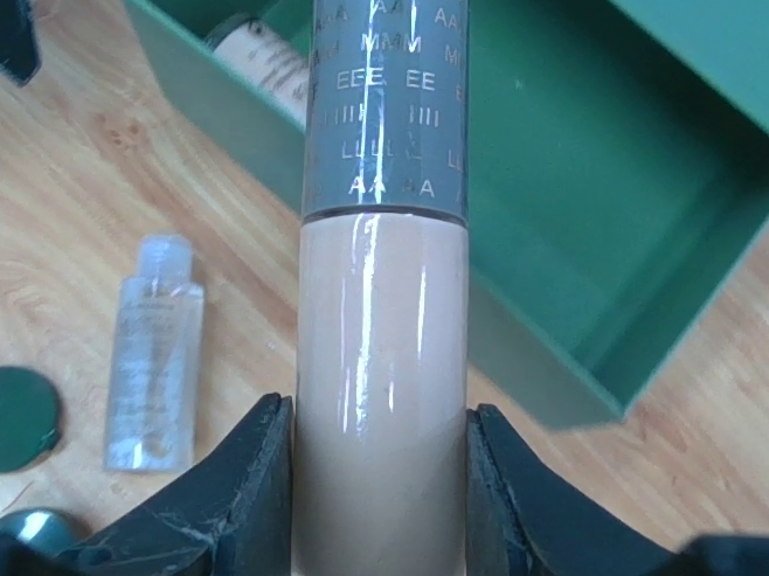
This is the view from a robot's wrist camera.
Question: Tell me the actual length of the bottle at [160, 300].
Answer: At full length, the bottle at [160, 300] measures close to 4.6 inches.

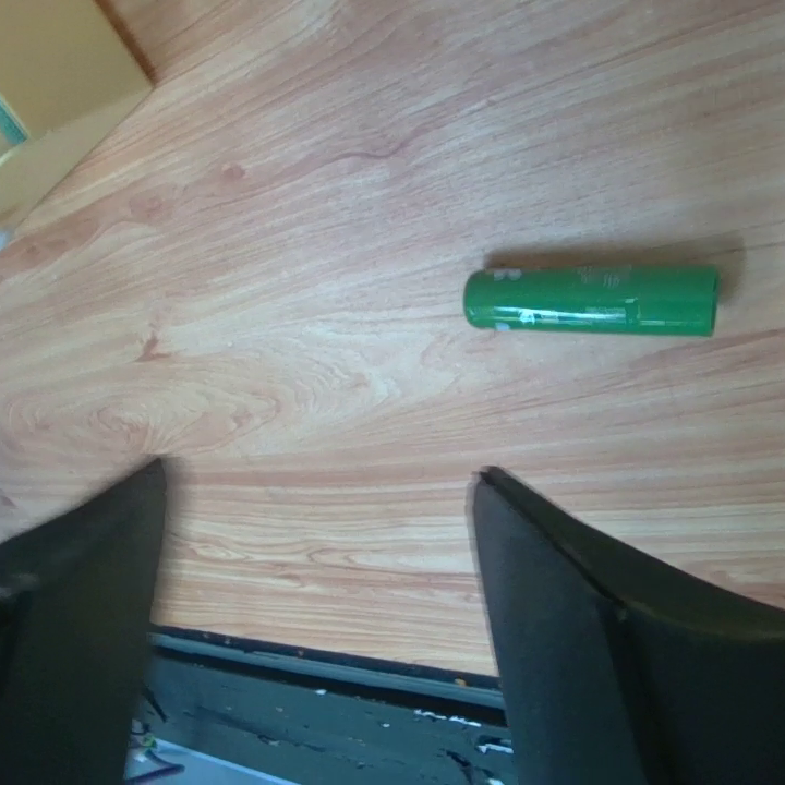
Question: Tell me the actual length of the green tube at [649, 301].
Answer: At full length, the green tube at [649, 301] measures close to 2.7 inches.

